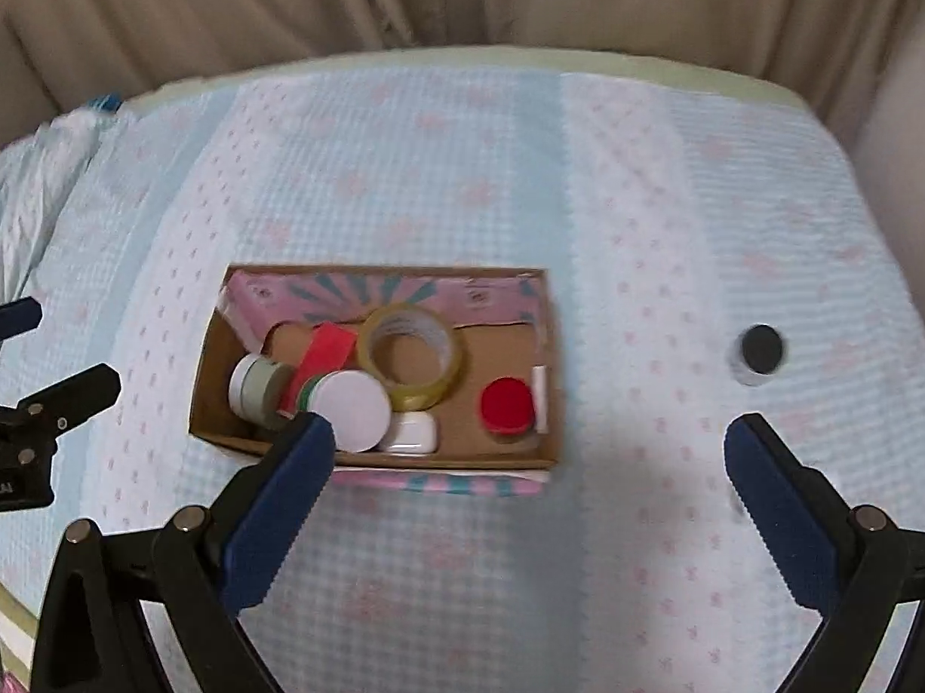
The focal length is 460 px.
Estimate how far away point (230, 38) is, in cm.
70.3
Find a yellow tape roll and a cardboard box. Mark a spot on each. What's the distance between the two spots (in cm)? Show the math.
Yellow tape roll: pixel (393, 320), depth ≈ 42.5 cm
Cardboard box: pixel (497, 351), depth ≈ 45.3 cm
Gap across the image ≈ 10.2 cm
Depth gap = 45.3 − 42.5 = 2.8 cm
Total distance = √(gap across the image² + depth gap²) = √(10.2² + 2.8²) = 10.6 cm
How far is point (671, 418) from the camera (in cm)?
42.1
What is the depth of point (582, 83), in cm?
67.4
